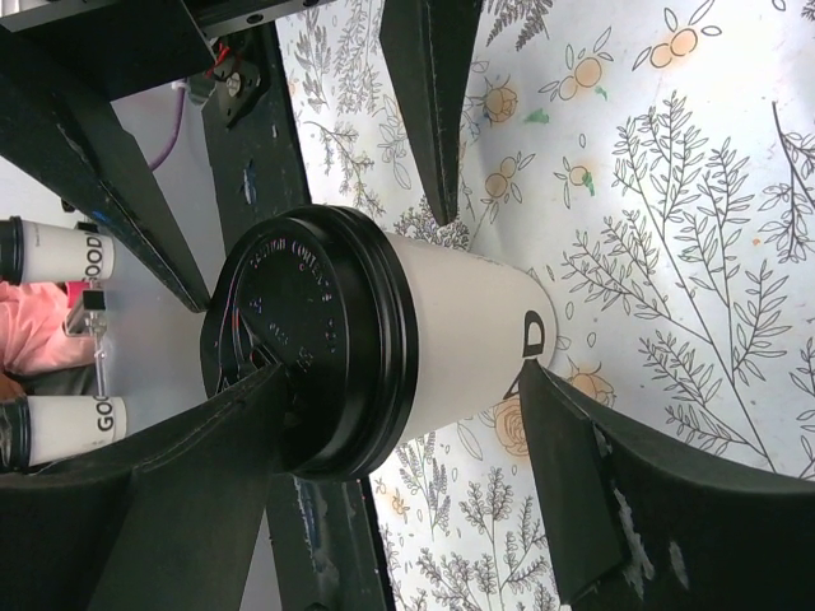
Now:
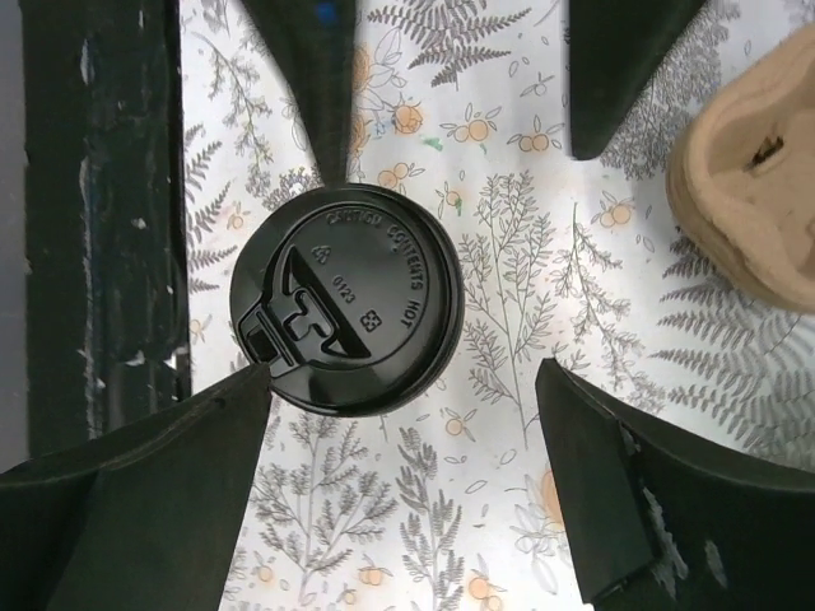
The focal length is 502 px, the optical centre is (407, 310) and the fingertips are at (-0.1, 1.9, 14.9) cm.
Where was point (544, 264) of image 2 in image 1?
[744, 218]
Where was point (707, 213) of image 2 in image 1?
out of view
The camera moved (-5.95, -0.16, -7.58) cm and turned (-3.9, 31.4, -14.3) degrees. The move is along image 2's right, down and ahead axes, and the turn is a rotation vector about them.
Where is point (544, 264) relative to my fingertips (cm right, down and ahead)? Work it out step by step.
In image 1: (744, 218)
Lens distortion: small
Corrected for the turn = (744, 218) rotated by (3.9, -31.4, 14.3) degrees = (446, 242)
Shift in x = 446 − 544 = -98 px
Pixels from centre = 446 − 407 = 39 px
Depth = (focal length × move right − pixels from centre × move ahead) ÷ shift = (502 × (-5.95) − 39 × (-7.58)) ÷ (-98) = (-2986.9 − (-295.62)) ÷ (-98) = -2691.28 ÷ (-98) = 27.5 cm
Right of the camera = (x − centre x) × depth ÷ focal length = (544 − 407) × 27.5 ÷ 502 = 7.5 cm
Down from the camera = (y − centre y) × depth ÷ focal length = (264 − 310) × 27.5 ÷ 502 = -2.5 cm
Offset = (right, down, depth) − fingertips = (7.5, -2.5, 27.5) − (-0.1, 1.9, 14.9) = (7.6, -4.4, 12.6) cm
Between the fingers? no
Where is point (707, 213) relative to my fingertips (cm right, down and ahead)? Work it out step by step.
In image 1: out of view, so can't triangulate
Depth ≈ 20.3 cm
Right of the camera ≈ 12.3 cm
Down from the camera ≈ -4.0 cm
Offset = (right, down, depth) − fingertips = (12.3, -4.0, 20.3) − (-0.1, 1.9, 14.9) = (12.4, -5.9, 5.4) cm
Between the fingers? no
